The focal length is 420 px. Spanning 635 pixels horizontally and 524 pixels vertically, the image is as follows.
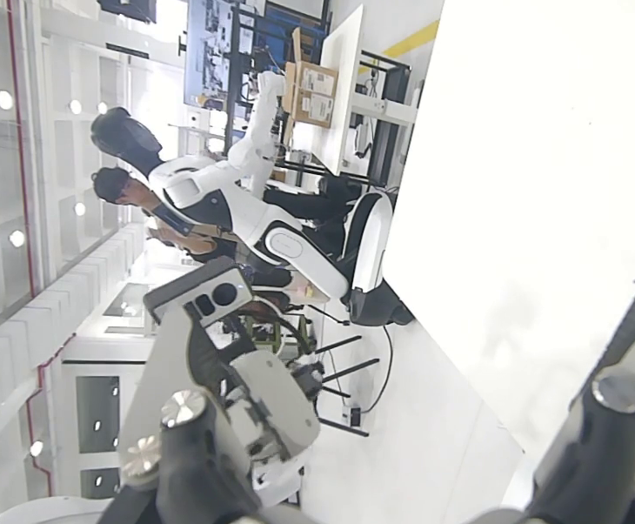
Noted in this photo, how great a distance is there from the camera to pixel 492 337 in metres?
0.37

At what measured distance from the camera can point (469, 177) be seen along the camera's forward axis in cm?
43.9

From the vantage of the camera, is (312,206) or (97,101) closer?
(312,206)

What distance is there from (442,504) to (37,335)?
4924 mm

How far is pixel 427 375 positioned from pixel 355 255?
2.586 ft

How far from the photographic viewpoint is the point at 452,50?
50.5cm

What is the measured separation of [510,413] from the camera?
1.067 feet

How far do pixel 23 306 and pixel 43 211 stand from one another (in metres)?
1.21

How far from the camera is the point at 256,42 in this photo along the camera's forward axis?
403.3 cm

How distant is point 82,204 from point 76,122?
3.619 ft

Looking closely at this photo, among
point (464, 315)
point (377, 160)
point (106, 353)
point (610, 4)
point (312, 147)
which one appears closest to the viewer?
point (610, 4)

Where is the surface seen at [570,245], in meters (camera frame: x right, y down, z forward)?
(0.205, -0.014, 0.280)

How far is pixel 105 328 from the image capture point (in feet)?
19.84

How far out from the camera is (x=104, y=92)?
19.236 ft

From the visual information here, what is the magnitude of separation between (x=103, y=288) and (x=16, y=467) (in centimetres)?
228.0

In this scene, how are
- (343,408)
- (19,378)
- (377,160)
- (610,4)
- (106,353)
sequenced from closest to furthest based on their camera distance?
(610,4)
(377,160)
(343,408)
(19,378)
(106,353)

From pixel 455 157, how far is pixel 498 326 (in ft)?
0.74

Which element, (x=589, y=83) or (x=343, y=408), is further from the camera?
(x=343, y=408)

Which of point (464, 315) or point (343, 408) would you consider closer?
point (464, 315)

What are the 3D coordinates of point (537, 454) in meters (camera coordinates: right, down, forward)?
(0.184, 0.160, 0.284)

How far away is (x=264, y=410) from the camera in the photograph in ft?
0.64

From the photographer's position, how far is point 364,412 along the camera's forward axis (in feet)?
10.06

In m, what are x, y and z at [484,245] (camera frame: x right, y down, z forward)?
(0.185, -0.018, 0.398)
